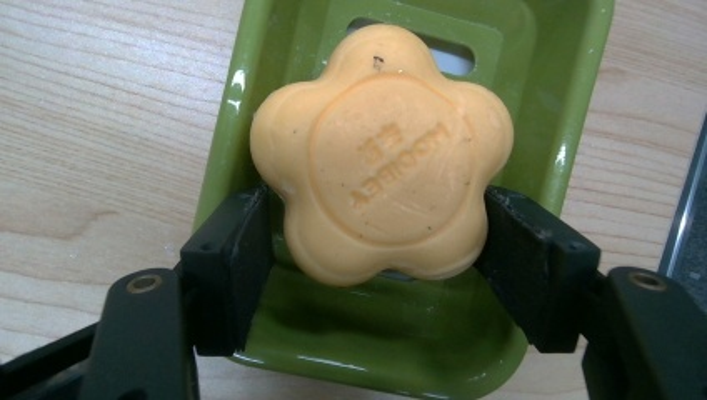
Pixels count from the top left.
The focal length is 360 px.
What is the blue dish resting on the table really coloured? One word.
Green
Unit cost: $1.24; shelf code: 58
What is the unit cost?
$1.24
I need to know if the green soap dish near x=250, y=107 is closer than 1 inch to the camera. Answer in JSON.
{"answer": false}
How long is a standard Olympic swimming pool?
50 metres
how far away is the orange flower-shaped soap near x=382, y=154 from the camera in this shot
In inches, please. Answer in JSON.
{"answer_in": 2.8}
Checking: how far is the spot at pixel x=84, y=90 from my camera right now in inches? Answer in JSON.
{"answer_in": 4.7}
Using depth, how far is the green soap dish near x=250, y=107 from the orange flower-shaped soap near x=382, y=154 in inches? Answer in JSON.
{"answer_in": 1.2}
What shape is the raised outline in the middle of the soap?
The raised outline is a circle.
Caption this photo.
Gripper around a bar of soap
